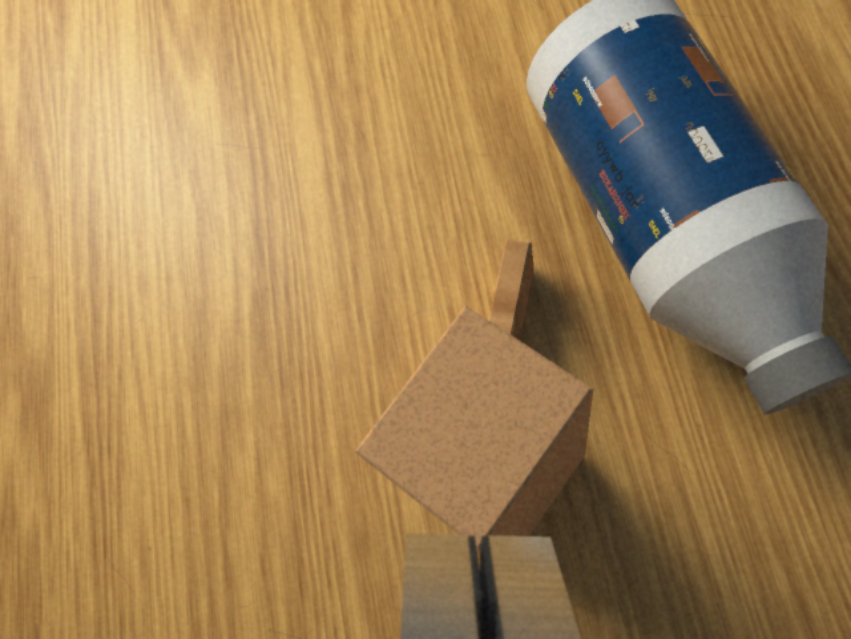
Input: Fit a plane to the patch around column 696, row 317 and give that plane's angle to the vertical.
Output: 21 deg
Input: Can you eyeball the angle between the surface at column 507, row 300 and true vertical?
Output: 90 deg
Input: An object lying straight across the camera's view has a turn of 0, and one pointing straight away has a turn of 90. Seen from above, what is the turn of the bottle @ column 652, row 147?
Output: 69 deg
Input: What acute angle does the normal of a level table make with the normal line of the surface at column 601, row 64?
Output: 24 deg
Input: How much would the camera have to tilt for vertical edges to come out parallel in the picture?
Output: 68 deg
